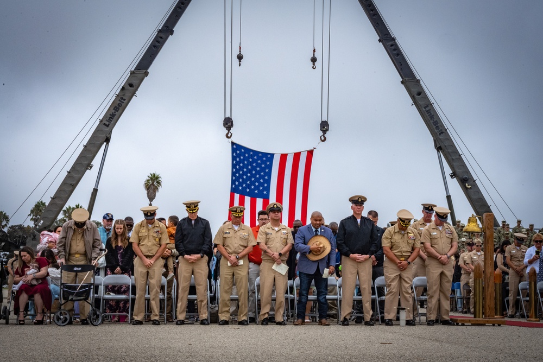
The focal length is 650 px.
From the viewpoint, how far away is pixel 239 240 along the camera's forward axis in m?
11.3

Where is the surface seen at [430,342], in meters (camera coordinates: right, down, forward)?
(1.92, 1.94, 7.80)

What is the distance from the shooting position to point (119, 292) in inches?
480

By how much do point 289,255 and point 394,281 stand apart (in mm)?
2207

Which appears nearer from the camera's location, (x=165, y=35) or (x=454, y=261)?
(x=454, y=261)

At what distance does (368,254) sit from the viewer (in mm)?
11250

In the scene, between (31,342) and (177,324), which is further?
(177,324)

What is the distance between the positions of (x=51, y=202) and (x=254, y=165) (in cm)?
722

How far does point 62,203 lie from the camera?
2041cm

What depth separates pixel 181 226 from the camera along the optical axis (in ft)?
36.9

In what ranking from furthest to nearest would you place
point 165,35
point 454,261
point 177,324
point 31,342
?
point 165,35 → point 454,261 → point 177,324 → point 31,342

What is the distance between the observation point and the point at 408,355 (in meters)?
6.48

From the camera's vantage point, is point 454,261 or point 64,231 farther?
point 454,261

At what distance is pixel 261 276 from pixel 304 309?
0.95 metres

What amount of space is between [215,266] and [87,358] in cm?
734

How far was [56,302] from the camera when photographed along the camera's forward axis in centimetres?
1238

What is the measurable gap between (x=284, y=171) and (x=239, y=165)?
50.1 inches

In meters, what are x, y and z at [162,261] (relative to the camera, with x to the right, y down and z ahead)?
(-1.91, 1.41, 11.33)

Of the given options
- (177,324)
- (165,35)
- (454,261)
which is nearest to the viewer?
(177,324)

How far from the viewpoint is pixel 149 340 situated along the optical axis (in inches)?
302

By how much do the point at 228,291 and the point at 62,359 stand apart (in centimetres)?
537

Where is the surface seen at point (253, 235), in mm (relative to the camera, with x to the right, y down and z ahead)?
(-323, 993, 11836)

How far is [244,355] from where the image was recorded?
6.32 meters
